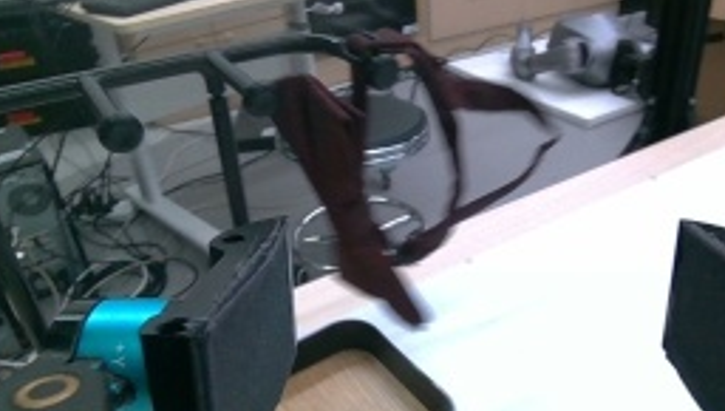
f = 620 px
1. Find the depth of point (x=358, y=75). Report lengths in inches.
9.1 inches
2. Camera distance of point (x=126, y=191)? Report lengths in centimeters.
189.6 centimeters
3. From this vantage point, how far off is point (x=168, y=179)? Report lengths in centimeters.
209.1 centimeters
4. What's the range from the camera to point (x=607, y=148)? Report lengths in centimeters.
198.4 centimeters
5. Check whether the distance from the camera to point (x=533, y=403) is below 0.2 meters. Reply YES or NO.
NO
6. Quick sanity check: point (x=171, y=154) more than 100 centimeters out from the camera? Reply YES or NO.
YES
